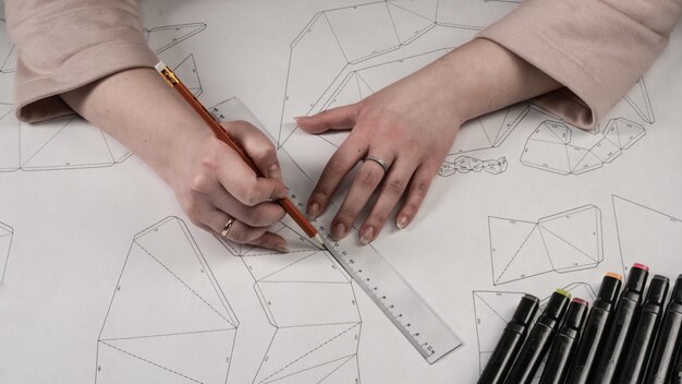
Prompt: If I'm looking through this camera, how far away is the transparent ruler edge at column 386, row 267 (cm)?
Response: 89.5 centimetres

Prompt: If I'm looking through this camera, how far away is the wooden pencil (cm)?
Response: 83.4 centimetres

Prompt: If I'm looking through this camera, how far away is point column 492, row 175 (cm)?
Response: 96.0 centimetres

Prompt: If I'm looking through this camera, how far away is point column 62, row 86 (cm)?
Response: 94.7 centimetres

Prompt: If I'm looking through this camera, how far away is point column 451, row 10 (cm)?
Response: 111.0 centimetres

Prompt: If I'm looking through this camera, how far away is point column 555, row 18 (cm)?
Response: 99.0 centimetres

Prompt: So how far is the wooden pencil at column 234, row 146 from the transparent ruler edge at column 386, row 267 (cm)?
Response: 17.0 centimetres

